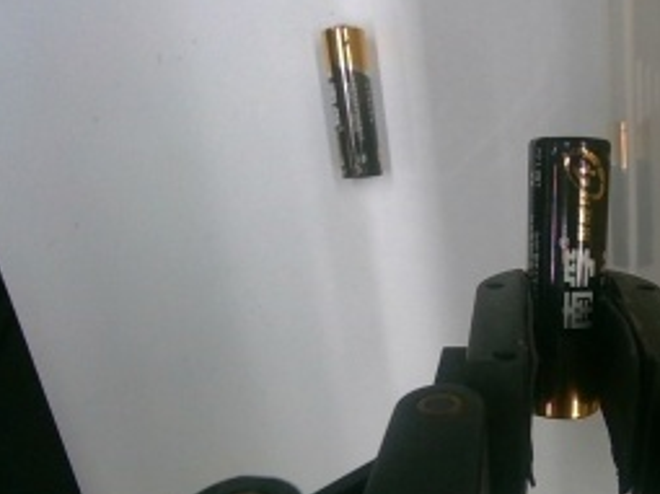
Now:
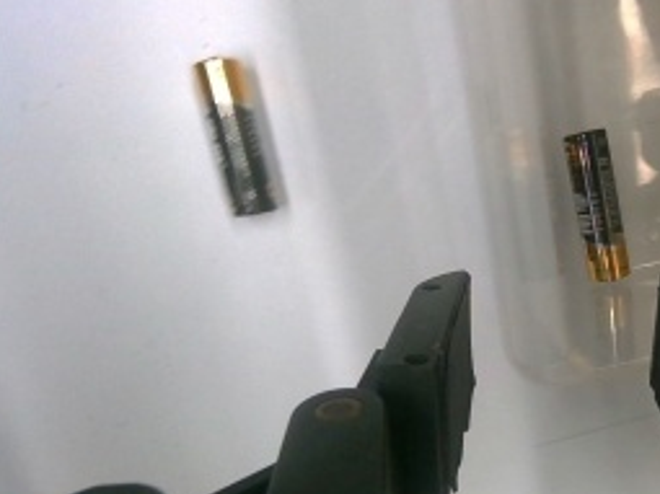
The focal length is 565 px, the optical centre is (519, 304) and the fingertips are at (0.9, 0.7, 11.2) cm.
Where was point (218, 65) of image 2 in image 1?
[345, 33]
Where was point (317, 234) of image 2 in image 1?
[416, 202]
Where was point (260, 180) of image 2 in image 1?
[372, 145]
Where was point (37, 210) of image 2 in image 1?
[160, 158]
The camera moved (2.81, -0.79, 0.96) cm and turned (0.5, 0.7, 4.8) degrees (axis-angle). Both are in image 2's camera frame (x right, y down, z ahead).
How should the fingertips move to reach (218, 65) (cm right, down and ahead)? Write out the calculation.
In image 1: (345, 33)
Lens distortion: small
Without the rotation = (345, 33) rotated by (-0.5, -0.7, -4.8) degrees = (316, 54)
Shift in x = 316 − 218 = 98 px
Pixels from centre = 316 − 519 = -203 px
Depth = (focal length × move right − pixels from centre × move ahead) ÷ shift = (565 × 2.81 − (-203) × 0.96) ÷ 98 = (1587.65 − (-194.88)) ÷ 98 = 1782.53 ÷ 98 = 18.2 cm
Right of the camera = (x − centre x) × depth ÷ focal length = (218 − 519) × 18.2 ÷ 565 = -9.7 cm
Down from the camera = (y − centre y) × depth ÷ focal length = (65 − 304) × 18.2 ÷ 565 = -7.7 cm
From the fingertips = (right, down, depth) − fingertips = (-9.7, -7.7, 18.2) − (0.9, 0.7, 11.2) = (-10.6, -8.4, 7.0) cm
Would closing now pinch that exact spot? no
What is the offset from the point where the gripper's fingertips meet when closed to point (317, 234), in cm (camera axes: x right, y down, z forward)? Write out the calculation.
In image 1: (416, 202)
Lens distortion: small
Without the rotation = (416, 202) rotated by (-0.5, -0.7, -4.8) degrees = (401, 216)
Shift in x = 401 − 317 = 84 px
Pixels from centre = 401 − 519 = -118 px
Depth = (focal length × move right − pixels from centre × move ahead) ÷ shift = (565 × 2.81 − (-118) × 0.96) ÷ 84 = (1587.65 − (-113.28)) ÷ 84 = 1700.93 ÷ 84 = 20.2 cm
Right of the camera = (x − centre x) × depth ÷ focal length = (317 − 519) × 20.2 ÷ 565 = -7.2 cm
Down from the camera = (y − centre y) × depth ÷ focal length = (234 − 304) × 20.2 ÷ 565 = -2.5 cm
From the fingertips = (right, down, depth) − fingertips = (-7.2, -2.5, 20.2) − (0.9, 0.7, 11.2) = (-8.1, -3.2, 9.0) cm
Would closing now pinch that exact spot? no
